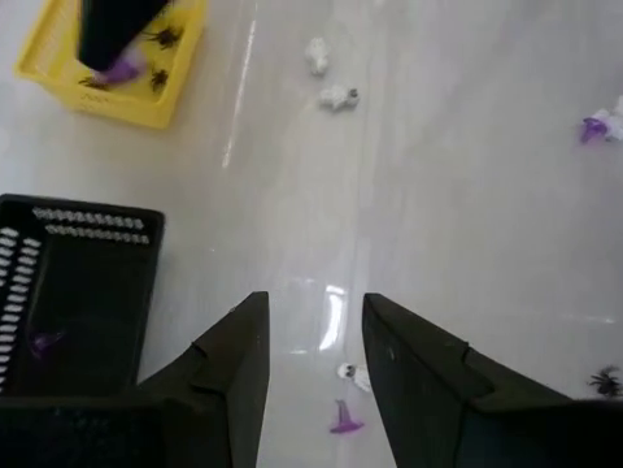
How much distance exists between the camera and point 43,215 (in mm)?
276

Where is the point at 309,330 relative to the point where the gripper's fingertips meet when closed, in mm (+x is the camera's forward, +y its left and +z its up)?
(209, 4, -53)

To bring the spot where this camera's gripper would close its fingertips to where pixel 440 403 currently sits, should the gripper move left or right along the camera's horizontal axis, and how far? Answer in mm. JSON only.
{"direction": "right", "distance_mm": 18}

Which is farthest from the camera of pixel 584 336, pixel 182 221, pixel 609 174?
pixel 609 174

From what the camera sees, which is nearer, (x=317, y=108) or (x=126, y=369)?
(x=126, y=369)

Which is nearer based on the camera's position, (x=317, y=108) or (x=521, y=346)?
(x=521, y=346)

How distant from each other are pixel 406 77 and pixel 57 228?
12.90 inches

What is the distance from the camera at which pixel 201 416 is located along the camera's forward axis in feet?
0.149

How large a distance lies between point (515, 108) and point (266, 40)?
0.796ft

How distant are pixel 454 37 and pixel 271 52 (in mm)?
183

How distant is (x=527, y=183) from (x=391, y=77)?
0.156 meters

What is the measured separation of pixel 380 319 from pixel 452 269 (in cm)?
27.9

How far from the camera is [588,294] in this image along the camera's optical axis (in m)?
0.363

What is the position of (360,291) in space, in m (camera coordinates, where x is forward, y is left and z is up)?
(0.334, -0.038, -0.045)

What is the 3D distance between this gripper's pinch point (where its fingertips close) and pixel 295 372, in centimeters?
21.5

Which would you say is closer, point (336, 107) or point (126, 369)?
point (126, 369)

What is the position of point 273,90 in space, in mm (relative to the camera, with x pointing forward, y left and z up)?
(377, 35, 129)

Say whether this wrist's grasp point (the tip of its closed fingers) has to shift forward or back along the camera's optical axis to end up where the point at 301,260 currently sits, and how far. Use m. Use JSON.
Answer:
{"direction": "forward", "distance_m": 0.225}

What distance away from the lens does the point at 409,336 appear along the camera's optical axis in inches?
3.20

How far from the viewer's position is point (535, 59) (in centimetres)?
43.1

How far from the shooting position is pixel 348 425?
302 mm

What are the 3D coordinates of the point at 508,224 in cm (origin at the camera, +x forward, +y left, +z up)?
(37.2, -16.7, 0.8)

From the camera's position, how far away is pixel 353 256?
13.45 inches

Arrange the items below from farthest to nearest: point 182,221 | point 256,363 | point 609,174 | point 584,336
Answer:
point 609,174, point 584,336, point 182,221, point 256,363

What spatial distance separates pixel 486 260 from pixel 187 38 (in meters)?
0.297

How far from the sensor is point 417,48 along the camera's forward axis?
1.359 ft

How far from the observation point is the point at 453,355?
0.073 m
